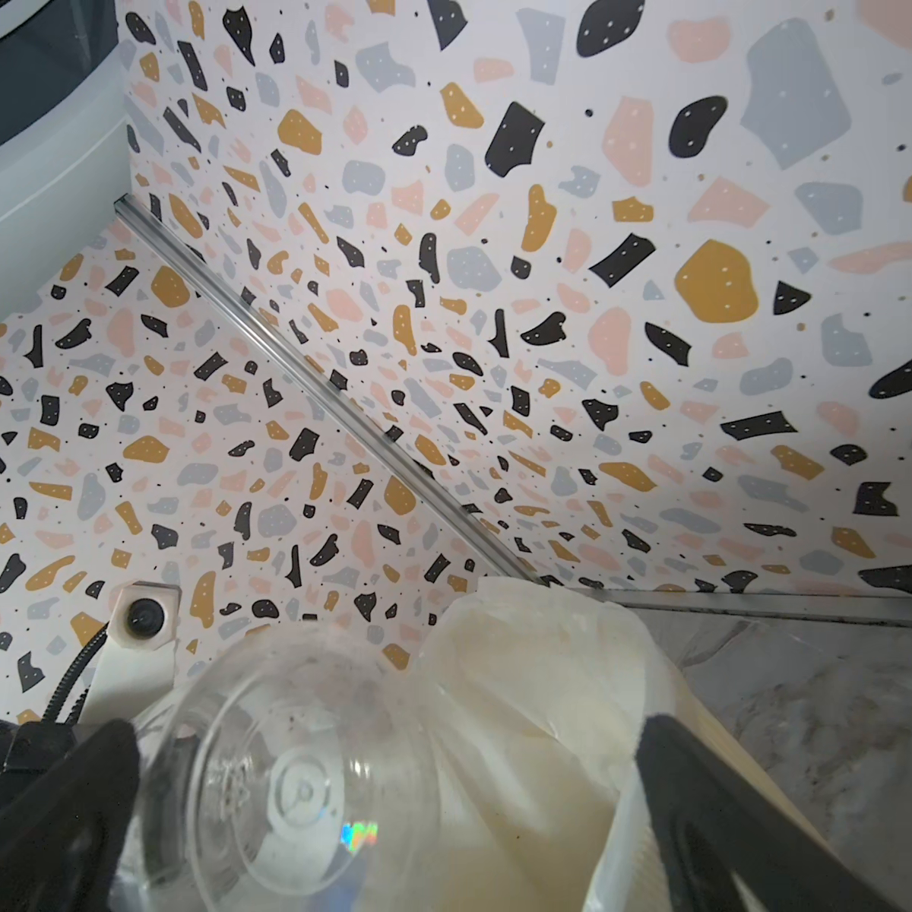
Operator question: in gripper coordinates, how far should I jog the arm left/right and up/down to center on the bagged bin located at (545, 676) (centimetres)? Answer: right by 11.5 cm / down by 22.5 cm
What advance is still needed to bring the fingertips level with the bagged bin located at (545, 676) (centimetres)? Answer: 21.4 cm
